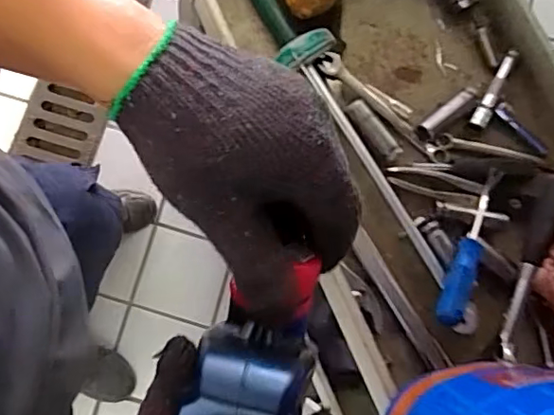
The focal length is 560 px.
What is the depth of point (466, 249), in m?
0.608
